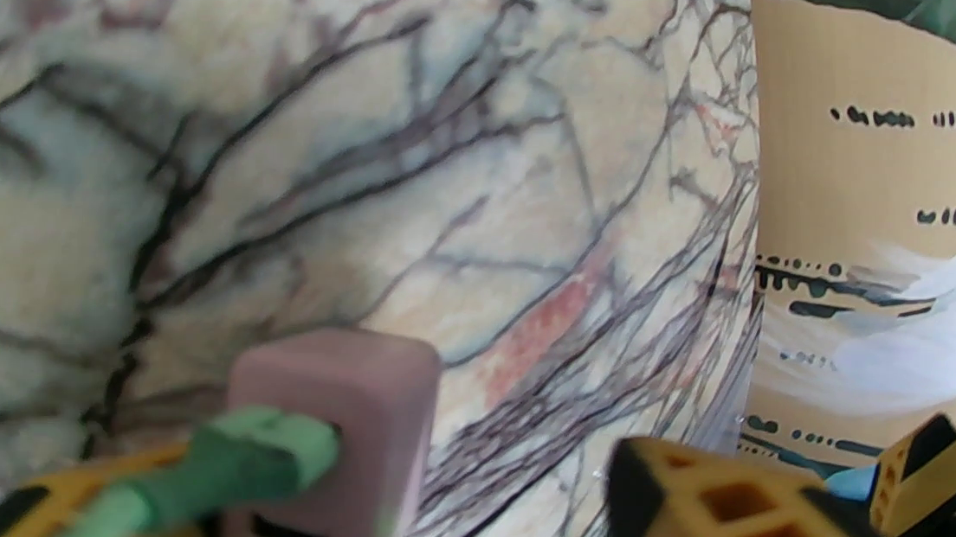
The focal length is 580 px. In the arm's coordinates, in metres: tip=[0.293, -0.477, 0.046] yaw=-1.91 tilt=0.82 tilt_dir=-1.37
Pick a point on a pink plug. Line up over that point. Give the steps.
Pink plug: pixel (371, 384)
Spot straight below the gripper: (397, 451)
Error right in the image ≈ -0.008 m
Error up in the image ≈ 0.015 m
Image right, in the arm's axes = (cos(yaw), sin(yaw)) = (cos(-1.91), sin(-1.91)) = (-0.333, -0.943)
Image up, in the arm's axes = (-sin(yaw), cos(yaw)) = (0.943, -0.333)
Move = error right × image right + error up × image up = -0.008 × (-0.333, -0.943) + 0.015 × (0.943, -0.333) = (0.017, 0.003) m
Target = tip + move = (0.293, -0.477) + (0.017, 0.003) = (0.310, -0.474) m
Length of the move = √(0.017² + 0.003²) = 0.017 m
Already lined up (within 0.02 m)? 0.017 < 0.02, so yes
